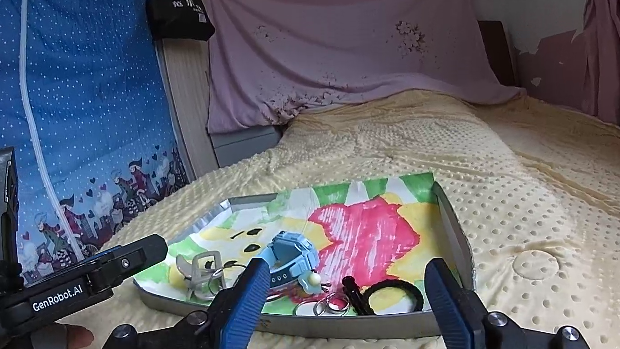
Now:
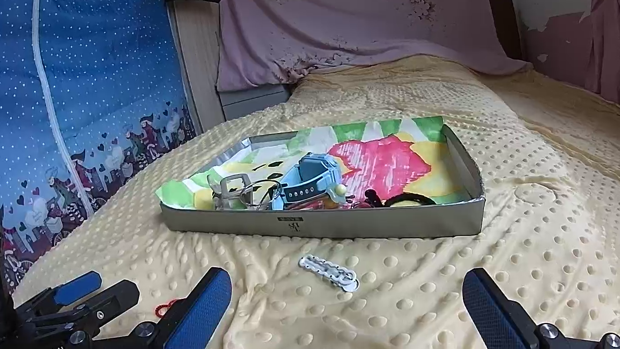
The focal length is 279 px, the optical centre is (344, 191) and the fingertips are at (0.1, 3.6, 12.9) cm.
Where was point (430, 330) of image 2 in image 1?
out of view
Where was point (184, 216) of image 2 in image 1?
[155, 299]
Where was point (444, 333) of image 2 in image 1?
out of view
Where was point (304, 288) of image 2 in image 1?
out of view
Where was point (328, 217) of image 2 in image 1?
[296, 322]
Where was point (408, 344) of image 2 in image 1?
out of view
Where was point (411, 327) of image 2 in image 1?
out of view
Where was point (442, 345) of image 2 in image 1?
out of view
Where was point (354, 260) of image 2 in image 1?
out of view
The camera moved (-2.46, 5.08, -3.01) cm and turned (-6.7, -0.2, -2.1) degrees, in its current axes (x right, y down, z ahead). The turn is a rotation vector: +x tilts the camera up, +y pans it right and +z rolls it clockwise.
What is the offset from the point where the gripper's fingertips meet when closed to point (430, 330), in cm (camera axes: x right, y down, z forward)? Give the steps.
In image 1: out of view, so can't triangulate
Estimated depth ≈ 14.2 cm
Right of the camera ≈ 5.0 cm
Down from the camera ≈ 8.1 cm
Offset = (right, down, depth) − fingertips = (5.0, 8.1, 14.2) − (0.1, 3.6, 12.9) = (4.9, 4.5, 1.3) cm
Would closing now pinch that exact spot? no
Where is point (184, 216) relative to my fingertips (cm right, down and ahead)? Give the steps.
In image 1: (155, 299)
Lens distortion: too large to triangulate
Estimated depth ≈ 26.6 cm
Right of the camera ≈ -17.4 cm
Down from the camera ≈ 2.7 cm
Offset = (right, down, depth) − fingertips = (-17.4, 2.7, 26.6) − (0.1, 3.6, 12.9) = (-17.5, -0.9, 13.7) cm
Would closing now pinch that exact spot? no
